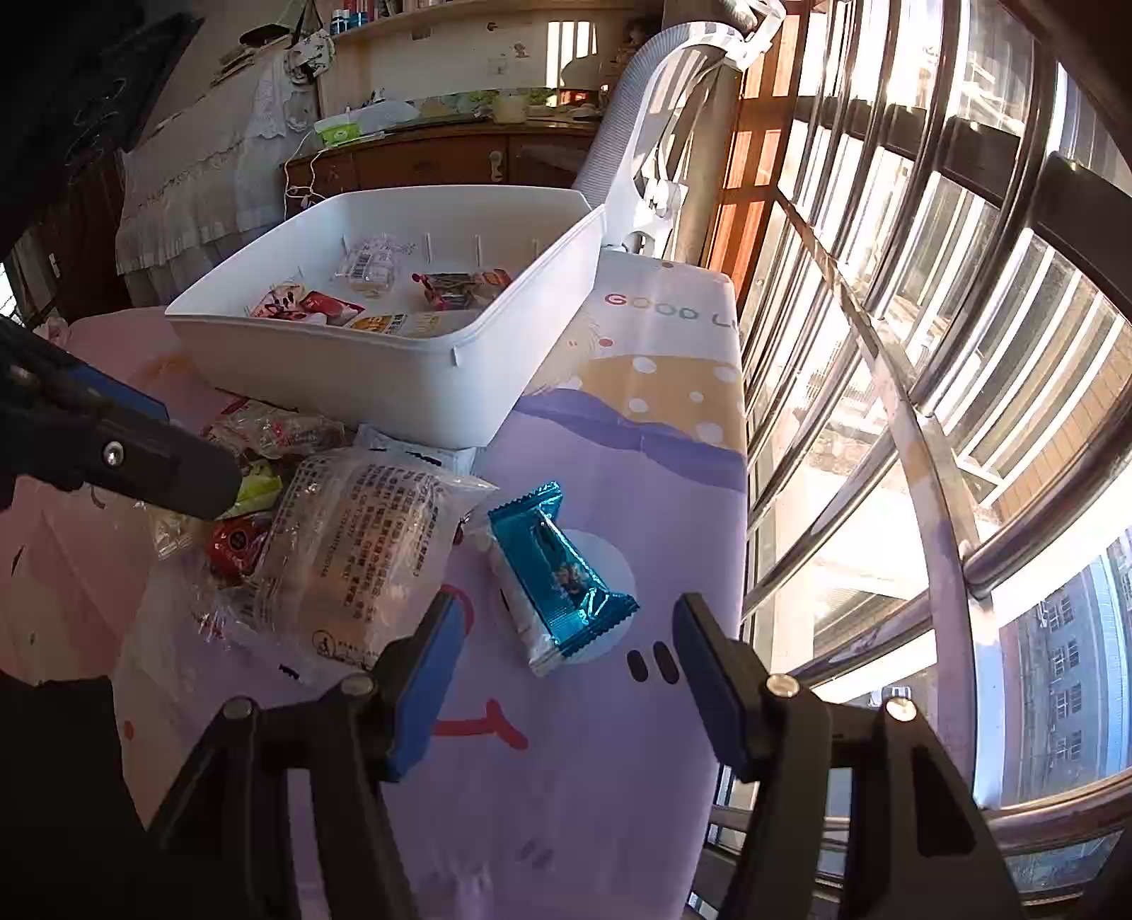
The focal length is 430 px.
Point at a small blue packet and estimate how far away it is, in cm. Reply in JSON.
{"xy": [559, 601], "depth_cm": 17.5}
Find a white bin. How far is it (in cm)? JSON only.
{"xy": [446, 391], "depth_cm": 18.8}
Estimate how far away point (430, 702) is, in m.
0.085
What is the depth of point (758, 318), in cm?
64.5
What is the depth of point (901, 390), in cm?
20.8
